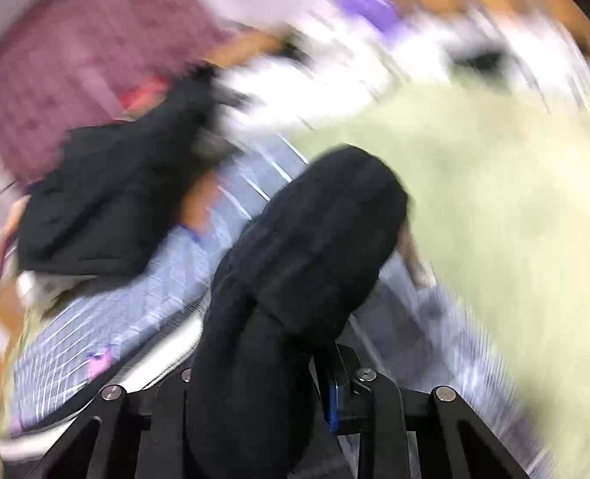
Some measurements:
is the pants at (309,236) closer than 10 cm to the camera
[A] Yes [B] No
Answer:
[A] Yes
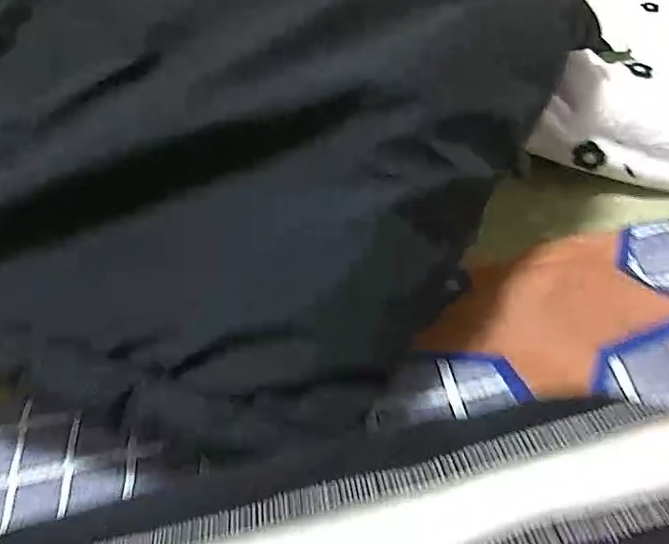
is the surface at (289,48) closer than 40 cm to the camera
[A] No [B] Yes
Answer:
[B] Yes
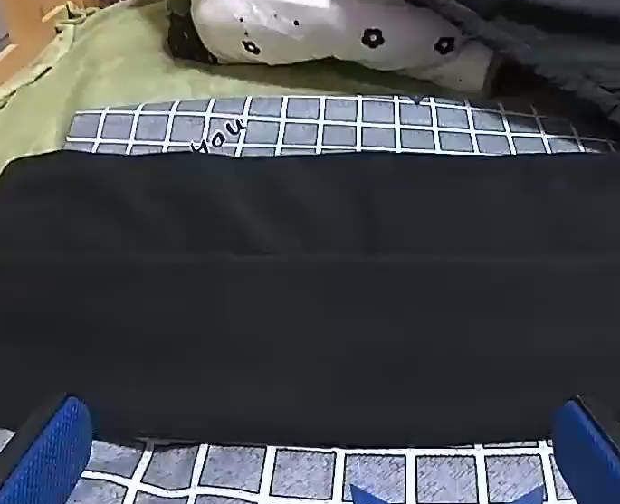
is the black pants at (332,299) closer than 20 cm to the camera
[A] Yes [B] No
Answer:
[B] No
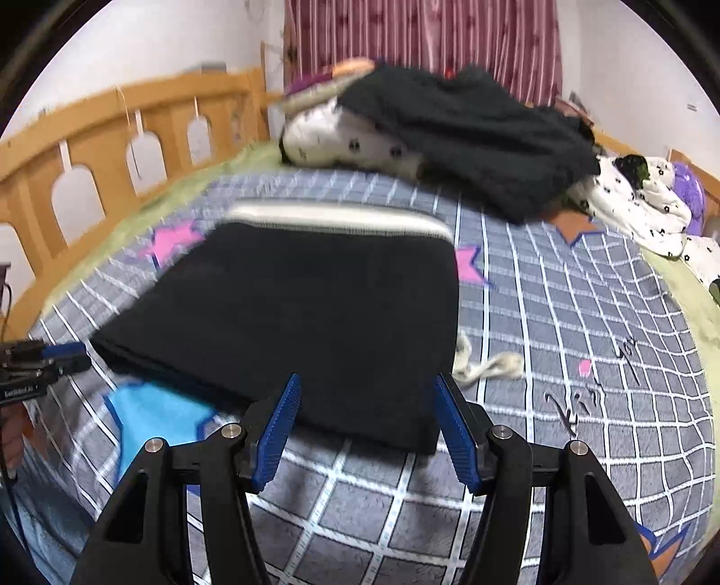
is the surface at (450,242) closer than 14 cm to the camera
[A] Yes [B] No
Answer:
[B] No
